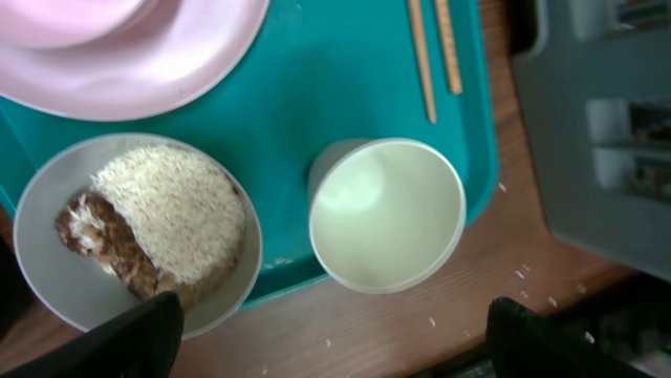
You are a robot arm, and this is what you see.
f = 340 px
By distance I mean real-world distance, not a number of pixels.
Measure the point at <477, 124> to the point at <314, 82>, straight line.
Measured in 3D, the distance from the point at <477, 124> to the point at <314, 82> is 0.12 m.
How far back from the lens is the point at <640, 131>?
The range from the camera to the point at <640, 131> is 0.19 m.
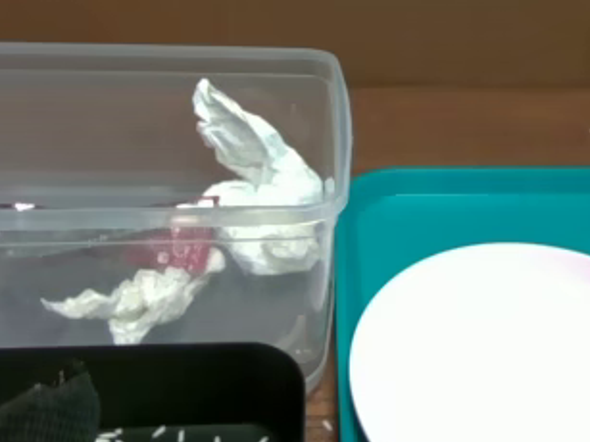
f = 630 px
Measure the point at <229, 437> to the point at <404, 231>, straight line.
Measured in 3D, the distance from the point at <229, 437> to the point at <404, 231> is 0.18 m.
How far back from the lens is the point at <512, 383>?
The range from the camera to the point at <512, 383> is 0.29 m.
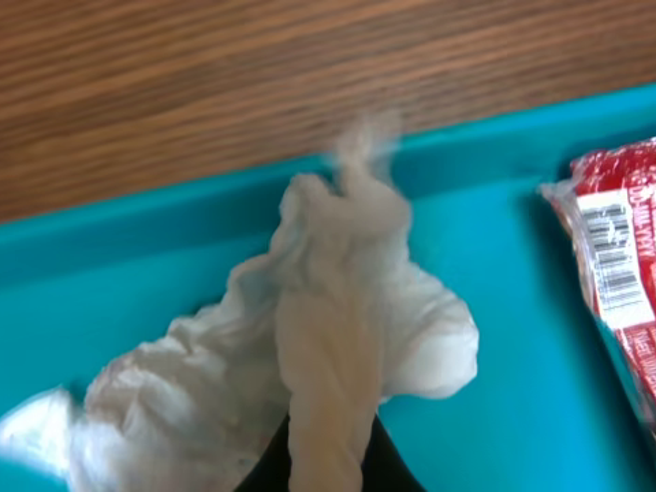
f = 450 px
Measure the point at <401, 129> to the point at <526, 271>, straight line.
Measured in 3D, the distance from the point at <401, 129> to the point at <526, 271> is 0.05 m.
How far back from the lens is the point at <104, 192>?
The range from the camera to the point at <104, 192> is 0.13 m.
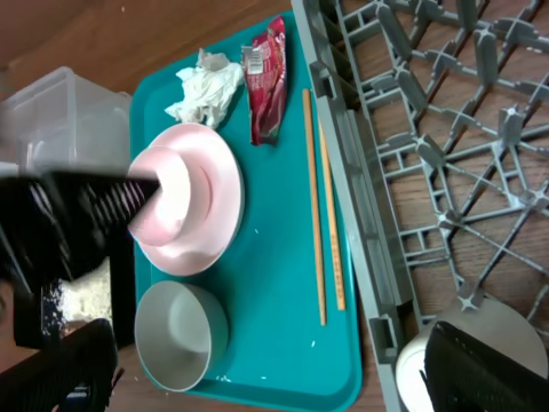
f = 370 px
Measure the point at <20, 110> to the point at <48, 100>, straight line.
Measured in 3D, the distance from the point at <20, 110> to the point at <48, 100> is 0.07 m.
How far back from the lens is the point at <486, 338>?
The range from the camera to the point at <486, 338> is 0.22 m.
